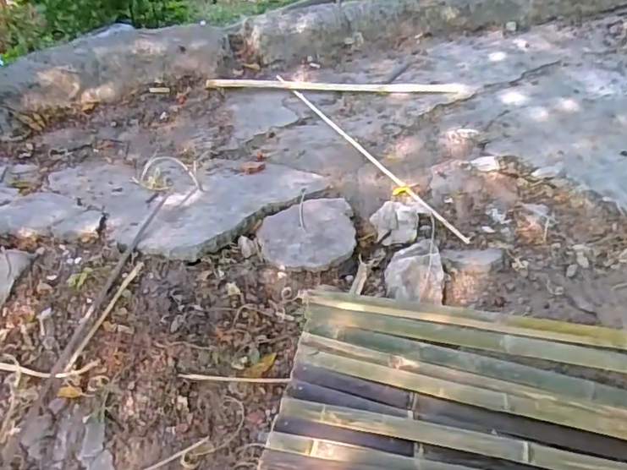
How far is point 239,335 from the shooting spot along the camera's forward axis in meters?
0.905

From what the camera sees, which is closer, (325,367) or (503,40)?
(325,367)

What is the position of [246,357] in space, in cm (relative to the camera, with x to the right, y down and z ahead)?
(-11.1, 20.4, 87.4)

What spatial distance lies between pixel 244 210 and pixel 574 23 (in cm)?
157.9

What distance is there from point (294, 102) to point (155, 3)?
1.068 meters

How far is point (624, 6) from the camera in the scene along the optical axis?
2.026 metres

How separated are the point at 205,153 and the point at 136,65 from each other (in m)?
0.565

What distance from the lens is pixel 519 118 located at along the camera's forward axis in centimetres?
143.9

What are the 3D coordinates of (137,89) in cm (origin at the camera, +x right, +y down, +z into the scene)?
(-57.3, -47.5, 170.5)

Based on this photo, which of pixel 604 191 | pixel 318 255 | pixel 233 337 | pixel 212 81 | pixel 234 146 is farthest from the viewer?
pixel 212 81

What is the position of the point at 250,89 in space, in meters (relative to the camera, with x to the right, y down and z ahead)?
(-0.203, -0.474, 1.701)

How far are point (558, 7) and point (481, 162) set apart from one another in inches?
44.86

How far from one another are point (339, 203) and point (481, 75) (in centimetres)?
83.8

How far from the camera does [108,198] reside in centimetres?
117.5

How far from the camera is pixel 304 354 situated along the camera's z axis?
2.693 feet

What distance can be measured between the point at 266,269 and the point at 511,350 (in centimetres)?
46.1

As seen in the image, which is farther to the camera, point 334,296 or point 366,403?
point 334,296

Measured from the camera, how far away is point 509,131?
1395 mm

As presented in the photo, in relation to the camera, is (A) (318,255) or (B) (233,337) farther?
(A) (318,255)

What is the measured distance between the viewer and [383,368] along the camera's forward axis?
0.807m

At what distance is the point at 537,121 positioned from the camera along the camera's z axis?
1.422 metres

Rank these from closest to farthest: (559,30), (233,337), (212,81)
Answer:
(233,337) < (212,81) < (559,30)

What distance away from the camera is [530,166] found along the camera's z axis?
4.163 ft
